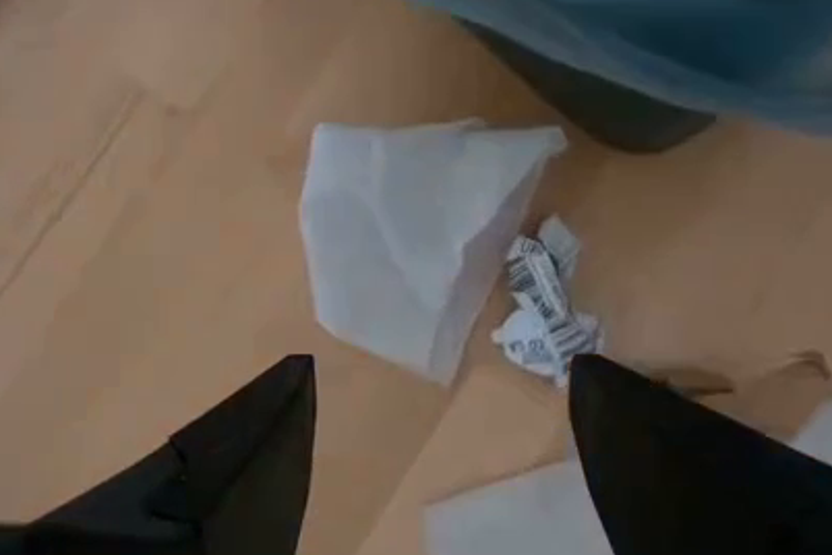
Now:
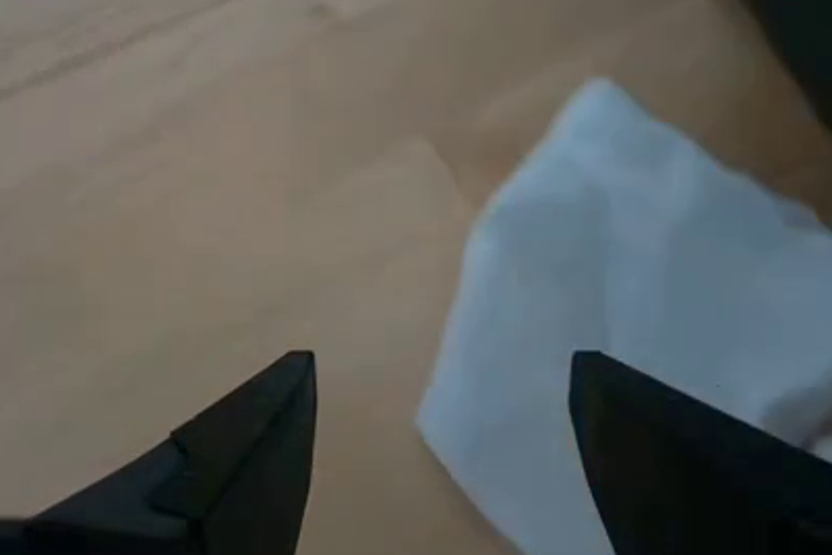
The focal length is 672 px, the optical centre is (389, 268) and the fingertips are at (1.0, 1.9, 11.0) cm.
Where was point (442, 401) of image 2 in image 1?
[326, 304]
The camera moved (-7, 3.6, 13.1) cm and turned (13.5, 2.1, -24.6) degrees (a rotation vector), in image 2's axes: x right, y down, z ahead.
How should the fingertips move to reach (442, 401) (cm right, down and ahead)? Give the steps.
In image 1: (326, 304)
Lens distortion: small
With the camera's turn undone = (326, 304) rotated by (-13.5, -2.1, 24.6) degrees = (255, 427)
Disparity in x = 255 - 442 = -187 px
Pixels from centre = 255 - 389 = -134 px
Depth = (focal length * move right - pixels from centre * move ahead) / disparity = (672 * (-7) - (-134) * 13.1) / (-187) = (-4704 - (-1755.4)) / (-187) = -2948.6 / (-187) = 15.8 cm
Right of the camera = (x - centre x) * depth / focal length = (442 - 389) * 15.8 / 672 = 1.2 cm
Down from the camera = (y - centre y) * depth / focal length = (401 - 268) * 15.8 / 672 = 3.1 cm
Offset = (right, down, depth) - fingertips = (1.2, 3.1, 15.8) - (1.0, 1.9, 11.0) = (0.2, 1.2, 4.8) cm
Between the fingers? no
